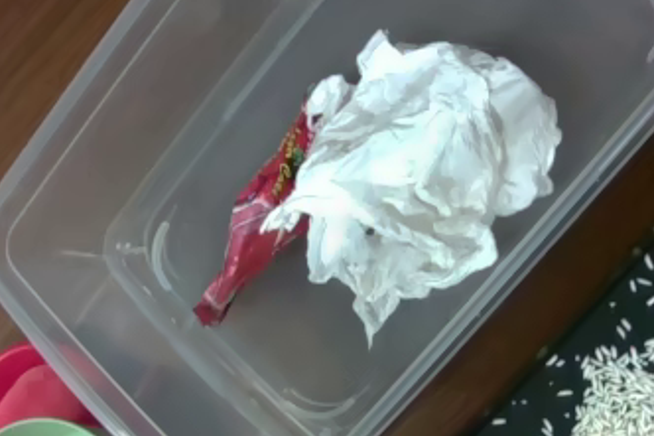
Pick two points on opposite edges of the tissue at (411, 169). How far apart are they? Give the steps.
Actual span ~ 13.2 cm
Edges: (308, 266), (518, 69)
Apparent span = sqrt((518 - 308)**2 + (266 - 69)**2) = 288 px
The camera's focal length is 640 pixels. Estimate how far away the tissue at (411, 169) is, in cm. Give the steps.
Distance from the camera = focal length * actual span / apparent span = 640 * 13.2 / 288 = 29.3 cm
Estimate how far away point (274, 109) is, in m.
0.349
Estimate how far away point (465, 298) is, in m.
0.311
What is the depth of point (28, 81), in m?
0.398
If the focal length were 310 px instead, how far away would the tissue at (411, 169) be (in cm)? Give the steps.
Distance from the camera = focal length * actual span / apparent span = 310 * 13.2 / 288 = 14.2 cm
